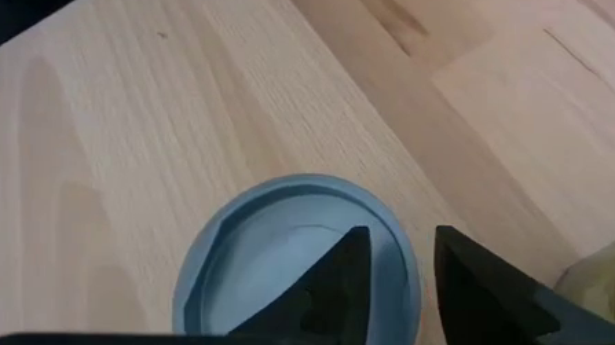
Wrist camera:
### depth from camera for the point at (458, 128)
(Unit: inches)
roughly 8.7in

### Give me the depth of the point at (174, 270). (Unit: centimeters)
roughly 19.0cm

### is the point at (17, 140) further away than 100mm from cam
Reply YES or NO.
YES

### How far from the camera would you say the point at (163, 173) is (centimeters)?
roughly 20.9cm

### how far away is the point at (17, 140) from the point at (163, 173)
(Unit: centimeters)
roughly 9.0cm

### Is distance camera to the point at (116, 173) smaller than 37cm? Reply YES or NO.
YES

